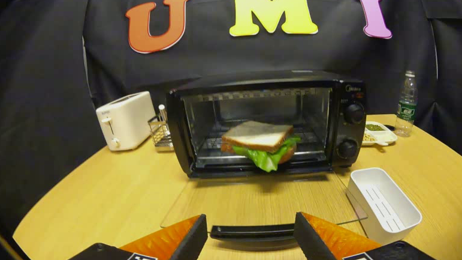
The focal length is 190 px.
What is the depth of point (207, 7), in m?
0.57
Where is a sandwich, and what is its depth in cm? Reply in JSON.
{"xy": [262, 141], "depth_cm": 32.2}
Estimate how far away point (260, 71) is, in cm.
65.7
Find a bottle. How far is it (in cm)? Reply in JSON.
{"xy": [408, 96], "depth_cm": 40.1}
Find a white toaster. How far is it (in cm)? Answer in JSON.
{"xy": [126, 114], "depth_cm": 46.4}
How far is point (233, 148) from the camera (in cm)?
35.7
